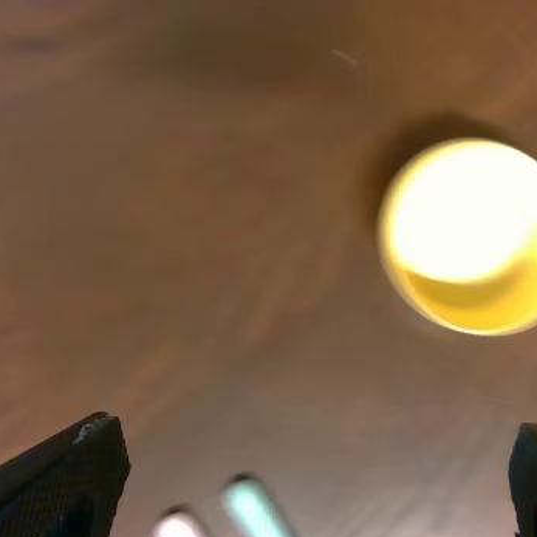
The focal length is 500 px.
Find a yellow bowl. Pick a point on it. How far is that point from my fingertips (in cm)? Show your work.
Where the fingertips would meet: pixel (310, 460), depth ≈ 9.5 cm
Yellow bowl: pixel (478, 223), depth ≈ 35.5 cm
Forward = object depth - fingertip depth = 35.5 - 9.5 = 26.0 cm
Right of the fingertips ≈ 11.9 cm
Down from the fingertips ≈ -7.2 cm
Distance = sqrt(forward^2 + right^2 + down^2) = sqrt(26.0^2 + 11.9^2 + (-7.2)^2) = 29.5 cm
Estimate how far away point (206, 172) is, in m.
0.357
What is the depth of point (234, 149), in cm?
35.9
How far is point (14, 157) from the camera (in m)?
0.356
